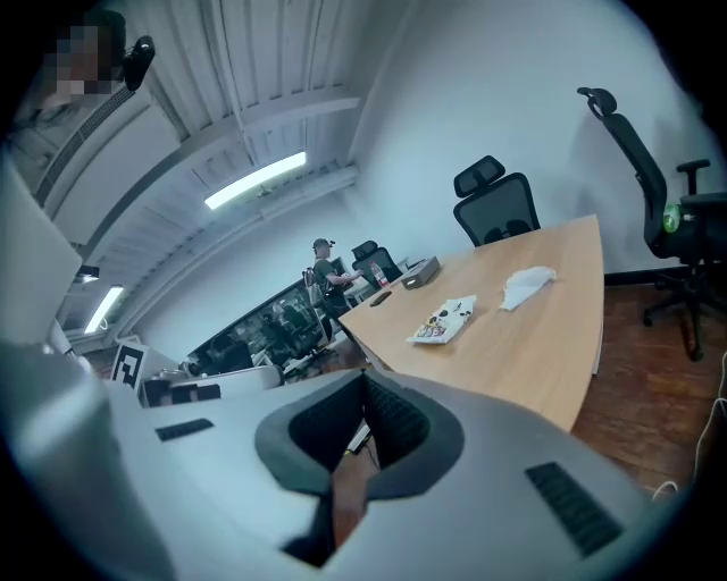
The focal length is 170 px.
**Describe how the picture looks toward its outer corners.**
The corners fade to black, as in a round fisheye view.

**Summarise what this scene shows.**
A wide-angle view from a gripper shows an office-like room with a light wooden table and black mesh chairs. A crumpled white item and a printed packet lie on the table, and a person in a cap stands near its far end. The walls are pale and the floor is a reddish brown.

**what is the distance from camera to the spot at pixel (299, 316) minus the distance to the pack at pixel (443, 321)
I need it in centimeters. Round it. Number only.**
258

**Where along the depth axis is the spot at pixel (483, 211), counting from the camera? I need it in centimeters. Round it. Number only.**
93

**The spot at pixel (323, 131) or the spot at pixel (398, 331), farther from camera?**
spot at pixel (323, 131)

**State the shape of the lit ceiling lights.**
Long, narrow rectangles

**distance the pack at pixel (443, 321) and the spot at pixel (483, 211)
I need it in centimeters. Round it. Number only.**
101

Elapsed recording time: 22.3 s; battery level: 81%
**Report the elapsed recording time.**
The elapsed recording time is 22.3 s.

